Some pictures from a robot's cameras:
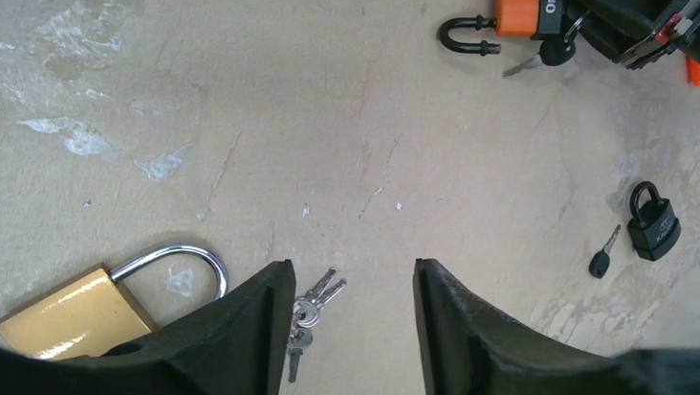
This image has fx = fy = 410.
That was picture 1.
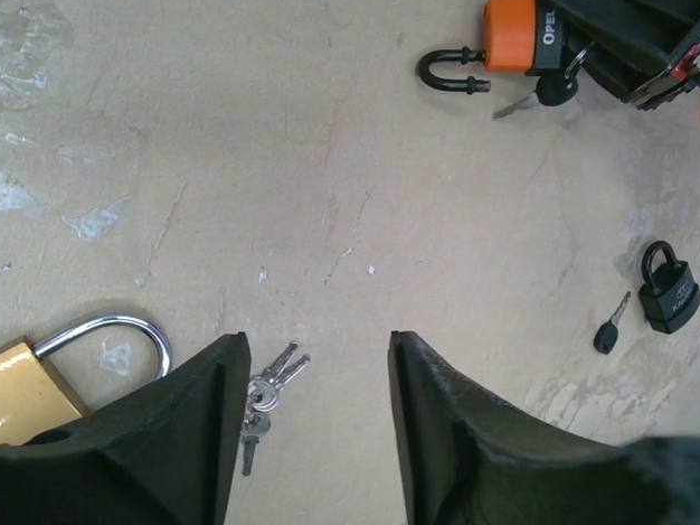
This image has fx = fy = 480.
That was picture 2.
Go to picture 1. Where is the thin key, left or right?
right
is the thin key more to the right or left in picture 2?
right
